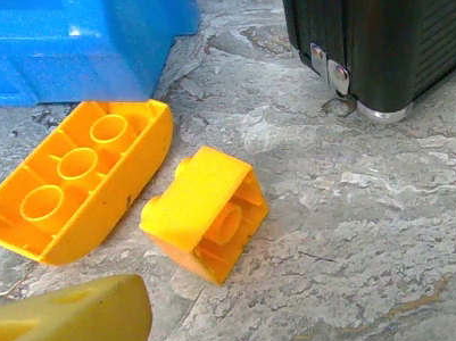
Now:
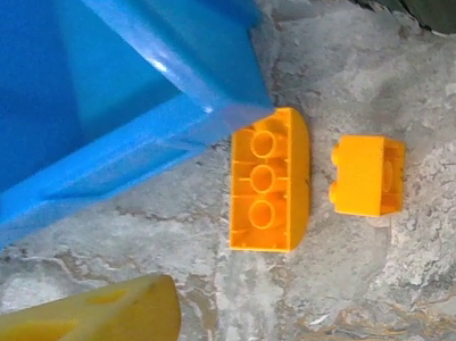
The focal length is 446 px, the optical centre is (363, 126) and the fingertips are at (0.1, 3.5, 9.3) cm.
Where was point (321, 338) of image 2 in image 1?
out of view
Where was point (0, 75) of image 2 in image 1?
out of view
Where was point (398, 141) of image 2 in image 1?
[264, 200]
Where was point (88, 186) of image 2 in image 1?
out of view
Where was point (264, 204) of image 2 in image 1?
[55, 192]
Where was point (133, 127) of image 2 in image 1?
out of view
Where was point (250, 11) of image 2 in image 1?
[187, 17]
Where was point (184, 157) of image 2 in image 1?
[9, 99]
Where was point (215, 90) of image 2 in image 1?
[99, 16]
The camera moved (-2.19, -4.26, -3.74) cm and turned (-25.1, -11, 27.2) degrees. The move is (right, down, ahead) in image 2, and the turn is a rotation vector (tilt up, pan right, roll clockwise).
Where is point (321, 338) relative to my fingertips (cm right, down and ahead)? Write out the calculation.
Match in image 1: out of view, so can't triangulate
Depth: about 20.7 cm
Right of the camera = (x - centre x) * depth / focal length = (321 - 363) * 20.7 / 446 = -1.9 cm
Down from the camera = (y - centre y) * depth / focal length = (338 - 126) * 20.7 / 446 = 9.8 cm
Offset = (right, down, depth) - fingertips = (-1.9, 9.8, 20.7) - (0.1, 3.5, 9.3) = (-2.0, 6.3, 11.4) cm
Between the fingers? no
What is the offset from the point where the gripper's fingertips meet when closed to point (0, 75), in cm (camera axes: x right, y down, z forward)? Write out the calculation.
Match in image 1: out of view, so can't triangulate
Depth: about 23.9 cm
Right of the camera: about -19.7 cm
Down from the camera: about -2.8 cm
Offset = (right, down, depth) - fingertips = (-19.7, -2.8, 23.9) - (0.1, 3.5, 9.3) = (-19.8, -6.3, 14.6) cm
Between the fingers? no
